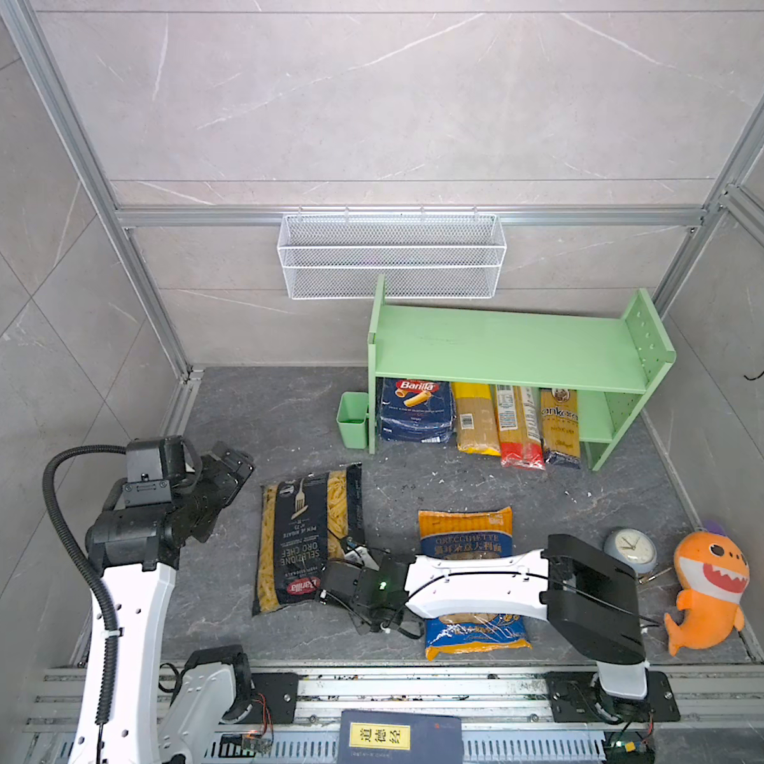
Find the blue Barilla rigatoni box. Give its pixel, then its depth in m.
(419, 410), 0.900 m
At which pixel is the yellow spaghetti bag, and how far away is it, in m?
(475, 403), 0.955 m
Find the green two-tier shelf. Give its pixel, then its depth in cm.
(593, 355), 92.1 cm
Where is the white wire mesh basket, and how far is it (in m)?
(424, 261), 0.900 m
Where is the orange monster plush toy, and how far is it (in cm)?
(712, 568), 80.1 cm
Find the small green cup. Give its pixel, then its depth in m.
(352, 415), 1.090 m
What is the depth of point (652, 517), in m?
0.964
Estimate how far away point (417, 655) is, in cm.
79.4
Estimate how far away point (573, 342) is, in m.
0.902
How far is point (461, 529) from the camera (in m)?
0.896
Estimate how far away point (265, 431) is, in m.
1.102
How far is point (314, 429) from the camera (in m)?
1.103
